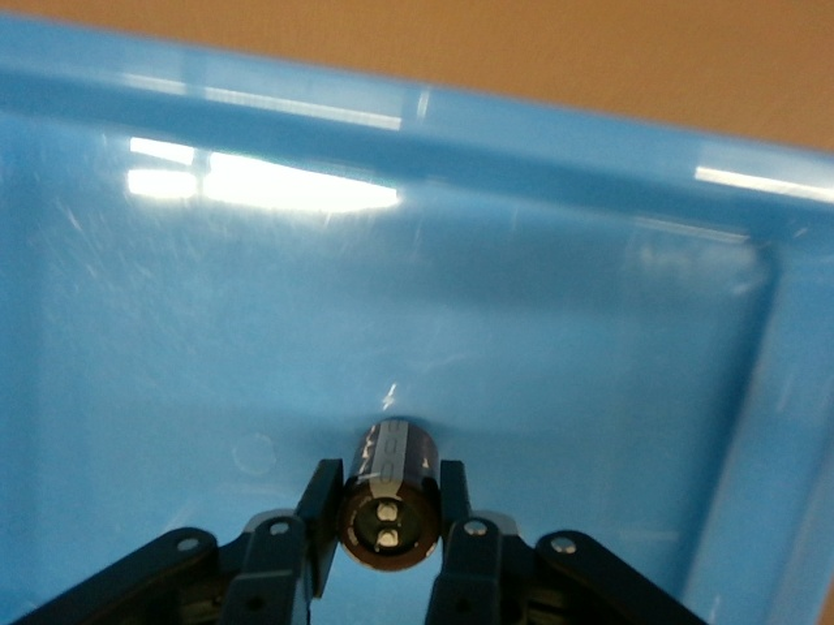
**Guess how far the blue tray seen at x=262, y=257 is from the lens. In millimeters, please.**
176 millimeters

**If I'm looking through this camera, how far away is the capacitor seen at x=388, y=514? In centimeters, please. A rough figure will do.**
14 centimeters

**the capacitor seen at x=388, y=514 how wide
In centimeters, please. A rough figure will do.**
3 centimeters

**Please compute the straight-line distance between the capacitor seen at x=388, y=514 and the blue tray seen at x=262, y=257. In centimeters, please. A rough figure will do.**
10 centimeters

